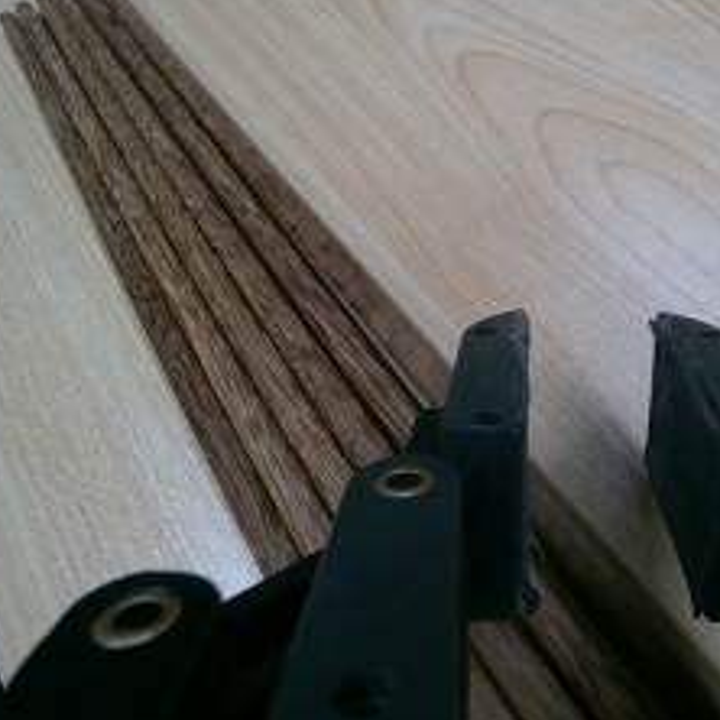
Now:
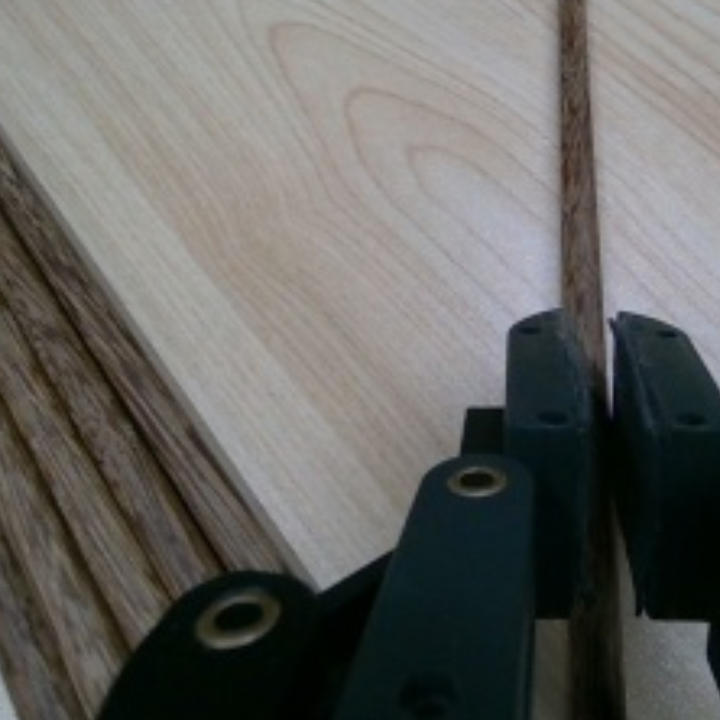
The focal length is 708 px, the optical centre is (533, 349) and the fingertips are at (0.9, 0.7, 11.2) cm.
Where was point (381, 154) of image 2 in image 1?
[575, 172]
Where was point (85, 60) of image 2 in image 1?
[299, 103]
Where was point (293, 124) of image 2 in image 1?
[489, 149]
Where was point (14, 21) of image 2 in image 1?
[236, 73]
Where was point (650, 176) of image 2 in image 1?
out of view
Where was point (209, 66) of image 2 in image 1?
[406, 100]
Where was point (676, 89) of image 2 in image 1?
out of view
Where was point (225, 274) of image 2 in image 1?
[444, 293]
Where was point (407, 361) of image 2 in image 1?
[623, 372]
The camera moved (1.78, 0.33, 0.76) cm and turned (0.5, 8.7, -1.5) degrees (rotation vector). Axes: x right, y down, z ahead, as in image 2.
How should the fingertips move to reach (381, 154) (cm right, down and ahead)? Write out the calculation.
Match in image 1: (575, 172)
Lens distortion: small
Corrected for the turn = (575, 172) rotated by (-0.5, -8.7, 1.5) degrees = (472, 178)
Shift in x = 472 - 381 = 91 px
Pixels from centre = 472 - 533 = -61 px
Depth = (focal length · move right - pixels from centre · move ahead) / shift = (708 · 1.78 - (-61) · 0.76) / 91 = (1260.24 - (-46.36)) / 91 = 1306.6 / 91 = 14.4 cm
Right of the camera = (x - centre x) · depth / focal length = (381 - 533) · 14.4 / 708 = -3.1 cm
Down from the camera = (y - centre y) · depth / focal length = (154 - 349) · 14.4 / 708 = -4.0 cm
From the fingertips = (right, down, depth) - fingertips = (-3.1, -4.0, 14.4) - (0.9, 0.7, 11.2) = (-4.0, -4.7, 3.2) cm
Between the fingers? no
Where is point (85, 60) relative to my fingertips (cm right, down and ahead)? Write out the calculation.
Match in image 1: (299, 103)
Lens distortion: small
Corrected for the turn = (299, 103) rotated by (-0.5, -8.7, 1.5) degrees = (180, 86)
Shift in x = 180 - 85 = 95 px
Pixels from centre = 180 - 533 = -353 px
Depth = (focal length · move right - pixels from centre · move ahead) / shift = (708 · 1.78 - (-353) · 0.76) / 95 = (1260.24 - (-268.28)) / 95 = 1528.52 / 95 = 16.1 cm
Right of the camera ≈ -10.3 cm
Down from the camera ≈ -6.7 cm
From the fingertips = (right, down, depth) - fingertips = (-10.3, -6.7, 16.1) - (0.9, 0.7, 11.2) = (-11.2, -7.4, 4.9) cm
Between the fingers? no
